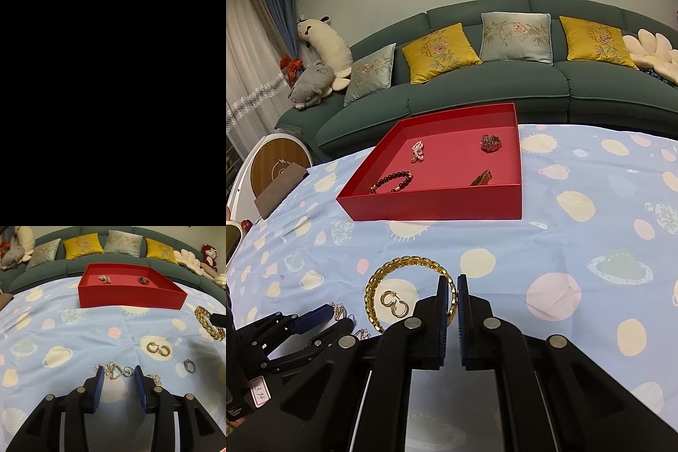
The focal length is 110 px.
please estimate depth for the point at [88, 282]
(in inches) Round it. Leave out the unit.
12

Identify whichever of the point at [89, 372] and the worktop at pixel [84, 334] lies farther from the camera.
worktop at pixel [84, 334]

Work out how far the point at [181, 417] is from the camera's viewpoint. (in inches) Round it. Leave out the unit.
2

